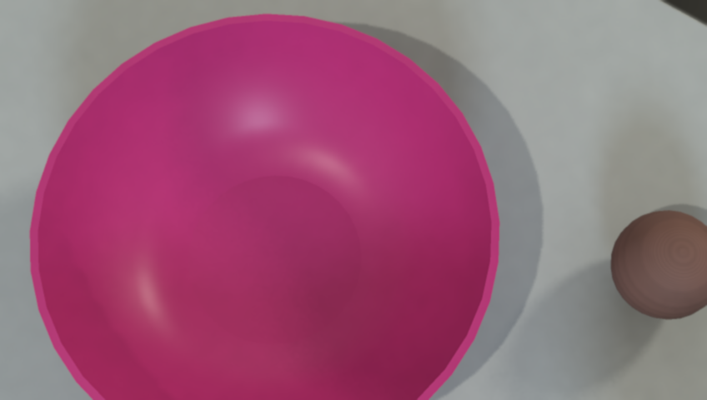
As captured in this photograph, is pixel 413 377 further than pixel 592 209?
No

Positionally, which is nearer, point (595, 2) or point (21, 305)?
point (21, 305)

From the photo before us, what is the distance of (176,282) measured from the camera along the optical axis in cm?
42.3

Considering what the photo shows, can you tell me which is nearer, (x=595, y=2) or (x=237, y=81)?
(x=237, y=81)

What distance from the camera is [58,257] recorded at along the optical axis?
0.388 metres

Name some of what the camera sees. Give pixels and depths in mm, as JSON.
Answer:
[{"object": "bowl", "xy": [264, 222], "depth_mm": 431}]

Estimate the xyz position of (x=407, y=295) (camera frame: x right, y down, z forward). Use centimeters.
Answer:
(2.1, 3.8, 41.3)

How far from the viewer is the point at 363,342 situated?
41.2 cm

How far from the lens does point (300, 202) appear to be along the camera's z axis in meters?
0.434

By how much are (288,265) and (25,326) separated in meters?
0.110

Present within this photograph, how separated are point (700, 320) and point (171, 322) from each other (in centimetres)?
21.4

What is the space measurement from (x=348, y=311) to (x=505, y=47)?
0.450 feet

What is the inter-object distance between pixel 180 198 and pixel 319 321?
0.254 ft

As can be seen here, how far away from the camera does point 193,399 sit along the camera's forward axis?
39.2 centimetres

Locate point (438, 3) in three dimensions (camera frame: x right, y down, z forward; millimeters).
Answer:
(38, -88, 464)

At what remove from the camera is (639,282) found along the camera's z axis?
39.4 cm

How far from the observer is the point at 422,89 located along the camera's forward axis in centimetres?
39.9

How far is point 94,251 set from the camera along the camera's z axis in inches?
15.93
